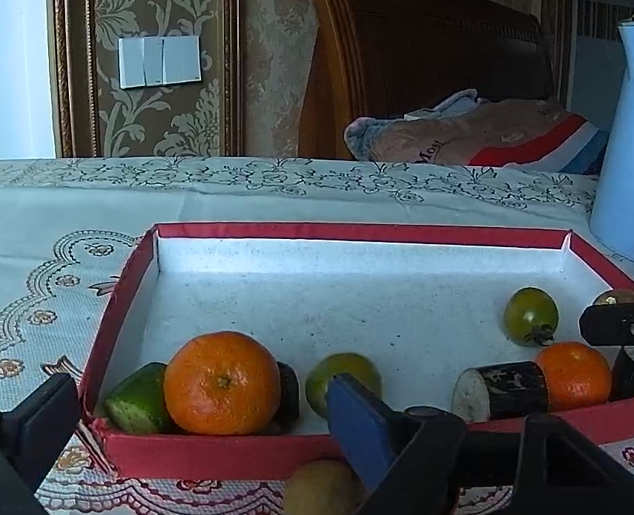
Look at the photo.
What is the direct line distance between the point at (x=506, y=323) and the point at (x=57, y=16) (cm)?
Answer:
78.9
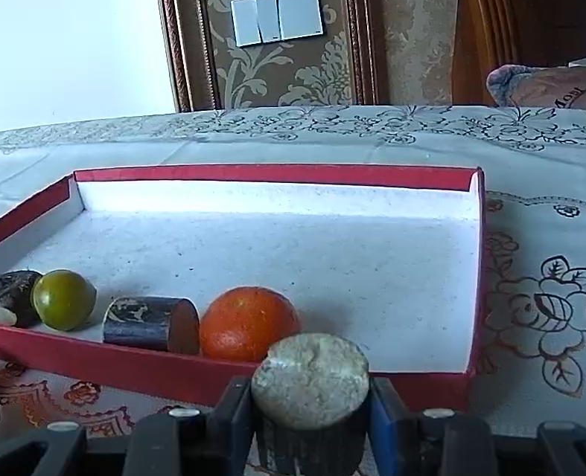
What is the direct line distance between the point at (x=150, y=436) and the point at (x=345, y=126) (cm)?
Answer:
52.4
